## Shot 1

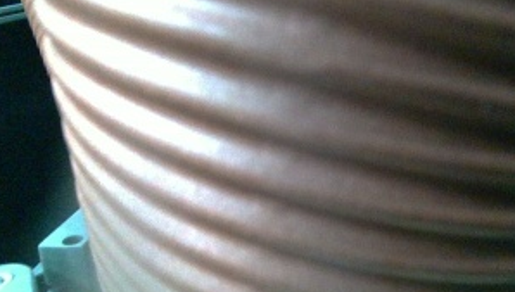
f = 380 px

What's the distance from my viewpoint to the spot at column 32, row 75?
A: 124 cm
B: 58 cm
A: 124 cm
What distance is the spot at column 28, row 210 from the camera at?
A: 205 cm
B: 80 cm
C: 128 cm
C: 128 cm
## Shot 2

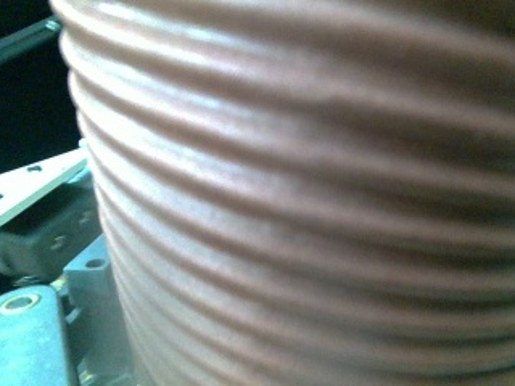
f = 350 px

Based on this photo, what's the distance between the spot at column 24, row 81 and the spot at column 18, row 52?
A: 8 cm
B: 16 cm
A: 8 cm
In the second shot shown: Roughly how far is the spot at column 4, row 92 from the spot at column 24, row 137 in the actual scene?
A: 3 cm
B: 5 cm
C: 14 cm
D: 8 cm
C: 14 cm
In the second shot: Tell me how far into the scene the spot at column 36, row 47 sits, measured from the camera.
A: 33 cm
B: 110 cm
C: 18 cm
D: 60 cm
B: 110 cm
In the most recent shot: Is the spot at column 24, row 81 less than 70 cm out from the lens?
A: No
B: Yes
A: No
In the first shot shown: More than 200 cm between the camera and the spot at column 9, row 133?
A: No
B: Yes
A: No
